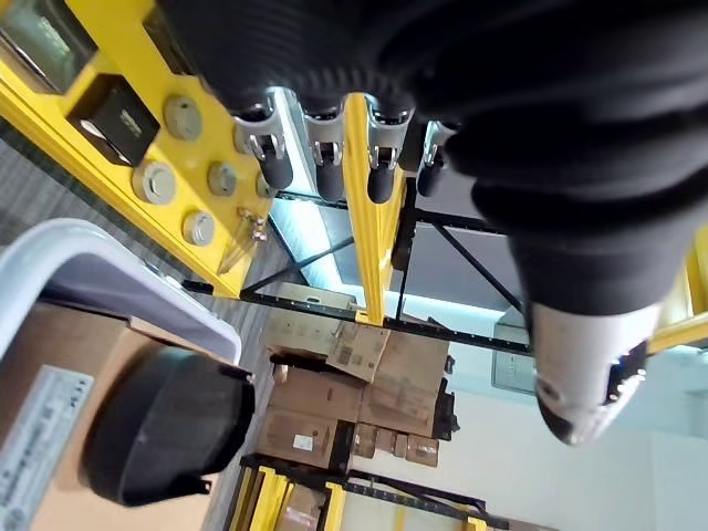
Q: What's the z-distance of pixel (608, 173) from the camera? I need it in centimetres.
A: Close to 6.3cm.
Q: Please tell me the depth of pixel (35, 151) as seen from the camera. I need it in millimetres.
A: Depth: 663mm.
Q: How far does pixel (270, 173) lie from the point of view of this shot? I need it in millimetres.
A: Its depth is about 159mm.
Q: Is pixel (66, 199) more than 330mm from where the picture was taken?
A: yes
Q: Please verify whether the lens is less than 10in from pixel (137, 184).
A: no
